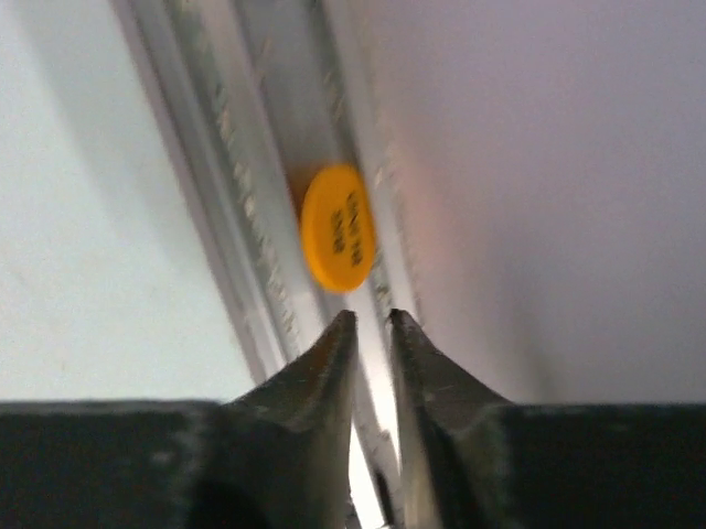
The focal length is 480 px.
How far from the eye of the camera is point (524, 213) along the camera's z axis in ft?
0.64

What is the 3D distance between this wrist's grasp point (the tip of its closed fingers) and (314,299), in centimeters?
3.9

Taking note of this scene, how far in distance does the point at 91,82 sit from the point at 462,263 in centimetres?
14.8

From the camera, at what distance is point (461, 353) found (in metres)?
0.22

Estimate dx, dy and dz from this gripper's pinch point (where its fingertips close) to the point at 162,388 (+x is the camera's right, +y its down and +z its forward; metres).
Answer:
(-0.068, 0.022, 0.007)

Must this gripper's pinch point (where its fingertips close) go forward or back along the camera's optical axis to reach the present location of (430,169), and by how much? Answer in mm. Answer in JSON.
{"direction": "forward", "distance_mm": 41}

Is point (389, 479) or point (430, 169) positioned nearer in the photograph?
point (430, 169)

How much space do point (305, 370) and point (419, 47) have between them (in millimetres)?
131

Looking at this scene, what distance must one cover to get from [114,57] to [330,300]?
107 millimetres

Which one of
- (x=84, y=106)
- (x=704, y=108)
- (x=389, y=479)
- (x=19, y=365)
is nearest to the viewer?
(x=84, y=106)

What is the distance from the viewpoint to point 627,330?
0.21 meters

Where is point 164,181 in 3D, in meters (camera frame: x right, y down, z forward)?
(-0.052, -0.023, 0.135)

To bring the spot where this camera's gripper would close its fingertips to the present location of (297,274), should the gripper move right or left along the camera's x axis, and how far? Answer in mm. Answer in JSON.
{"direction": "left", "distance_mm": 27}

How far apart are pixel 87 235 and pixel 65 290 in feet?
0.06

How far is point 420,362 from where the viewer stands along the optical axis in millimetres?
98

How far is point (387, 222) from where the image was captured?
0.20m

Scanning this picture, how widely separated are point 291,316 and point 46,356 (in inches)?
3.11

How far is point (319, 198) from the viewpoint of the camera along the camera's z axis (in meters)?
0.17

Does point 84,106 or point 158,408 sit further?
point 84,106

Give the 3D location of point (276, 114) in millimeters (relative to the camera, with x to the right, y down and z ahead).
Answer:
(-28, -56, 177)

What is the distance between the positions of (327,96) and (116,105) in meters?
0.08

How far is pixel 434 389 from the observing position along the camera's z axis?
0.08 meters

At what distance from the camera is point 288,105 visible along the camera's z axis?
177 mm

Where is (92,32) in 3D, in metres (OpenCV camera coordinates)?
(-0.065, -0.058, 0.121)

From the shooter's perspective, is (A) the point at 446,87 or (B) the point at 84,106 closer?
(B) the point at 84,106

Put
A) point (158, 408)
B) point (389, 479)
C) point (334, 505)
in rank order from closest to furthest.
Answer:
1. point (158, 408)
2. point (334, 505)
3. point (389, 479)

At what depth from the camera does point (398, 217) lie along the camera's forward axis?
19.9 centimetres
